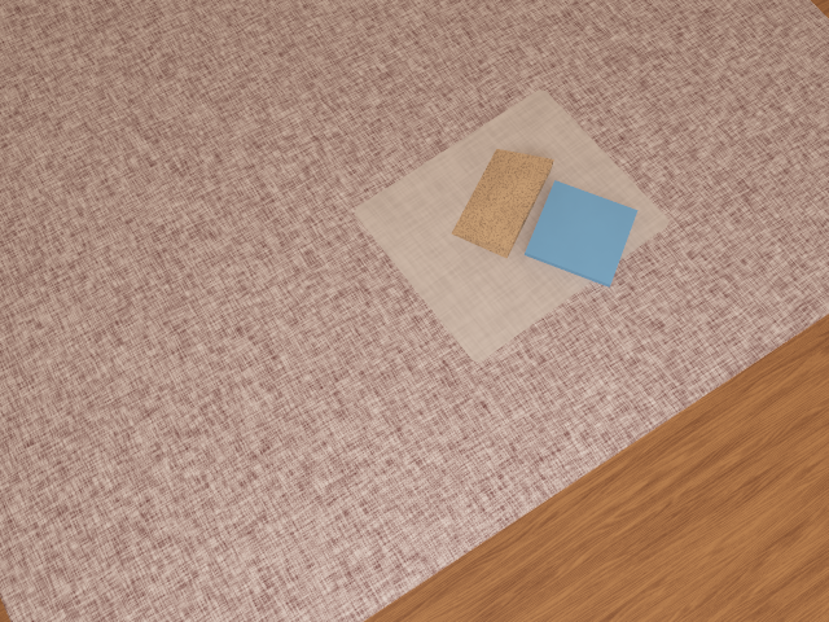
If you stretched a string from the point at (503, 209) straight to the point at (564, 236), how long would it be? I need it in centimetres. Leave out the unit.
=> 8
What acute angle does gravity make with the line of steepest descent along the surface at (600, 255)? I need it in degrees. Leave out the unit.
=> 90
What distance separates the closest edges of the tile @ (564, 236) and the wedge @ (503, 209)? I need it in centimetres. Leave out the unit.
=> 1
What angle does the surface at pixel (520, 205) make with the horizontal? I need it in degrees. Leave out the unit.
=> 20
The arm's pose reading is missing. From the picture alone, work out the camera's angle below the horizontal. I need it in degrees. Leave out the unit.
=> 69
